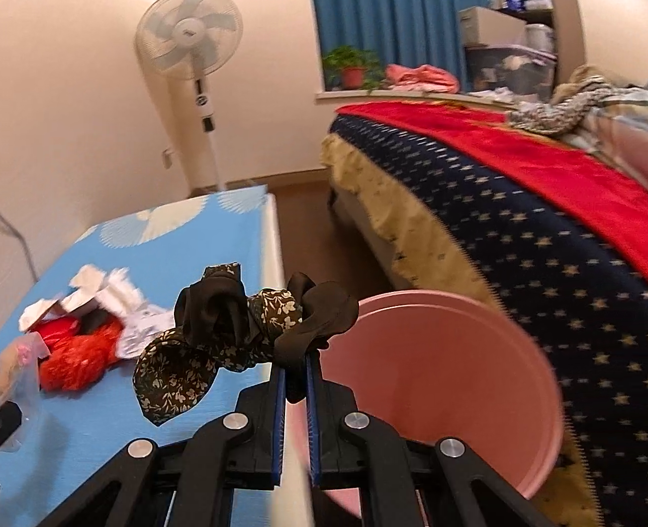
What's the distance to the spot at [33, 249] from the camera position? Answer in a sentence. From the viewpoint of this photo, the spot at [33, 249] is 393mm away.
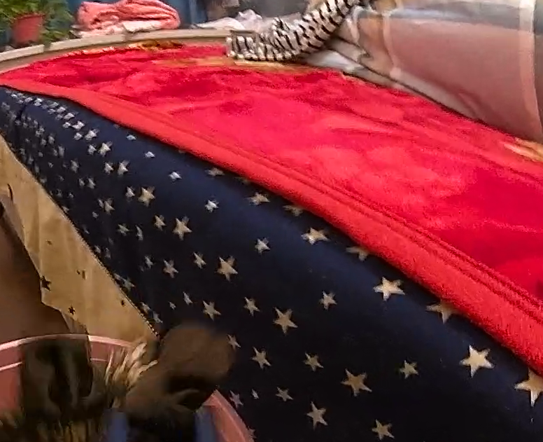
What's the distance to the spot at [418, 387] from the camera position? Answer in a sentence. From the viewpoint of this photo, the spot at [418, 387] is 130mm away.
